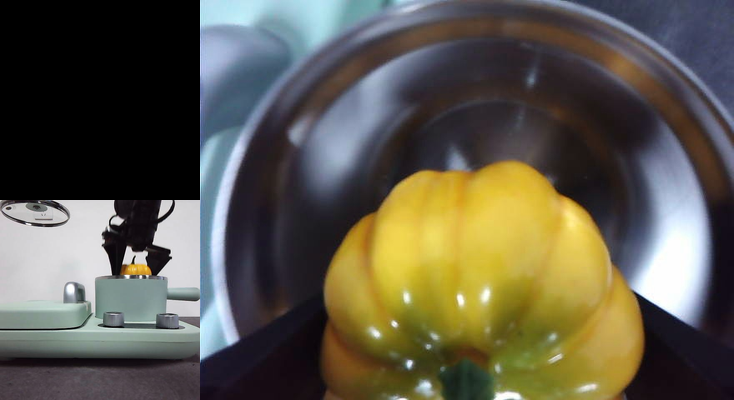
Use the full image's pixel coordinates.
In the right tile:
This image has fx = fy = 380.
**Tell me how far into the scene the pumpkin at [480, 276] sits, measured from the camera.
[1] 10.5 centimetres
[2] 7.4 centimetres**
[2]

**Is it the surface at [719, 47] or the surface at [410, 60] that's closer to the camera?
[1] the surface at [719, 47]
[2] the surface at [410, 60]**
[2]

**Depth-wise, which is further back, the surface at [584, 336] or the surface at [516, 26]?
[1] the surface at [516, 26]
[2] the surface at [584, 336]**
[1]

